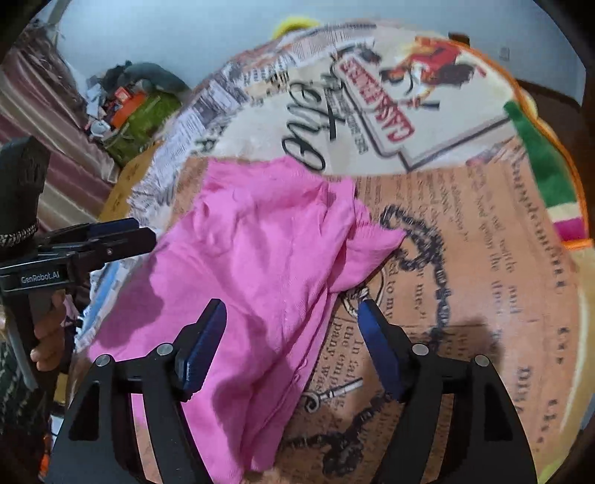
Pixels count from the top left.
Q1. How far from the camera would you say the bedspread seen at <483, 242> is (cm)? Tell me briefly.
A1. About 12.1cm from the camera.

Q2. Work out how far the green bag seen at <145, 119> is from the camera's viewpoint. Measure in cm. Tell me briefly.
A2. Close to 111.6cm.

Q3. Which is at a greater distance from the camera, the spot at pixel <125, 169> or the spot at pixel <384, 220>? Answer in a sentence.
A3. That would be the spot at pixel <125, 169>.

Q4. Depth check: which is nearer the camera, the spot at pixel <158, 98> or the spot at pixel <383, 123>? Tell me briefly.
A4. Closer: the spot at pixel <383, 123>

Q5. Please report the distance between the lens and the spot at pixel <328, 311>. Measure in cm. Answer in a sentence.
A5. The depth is 15.4cm.

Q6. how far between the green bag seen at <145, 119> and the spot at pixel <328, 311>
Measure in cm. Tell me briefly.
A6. roughly 162.9cm

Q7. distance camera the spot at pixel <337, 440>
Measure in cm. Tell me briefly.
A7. Approximately 10.1cm.

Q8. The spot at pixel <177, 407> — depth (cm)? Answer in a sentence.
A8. I'd say 4.8cm.

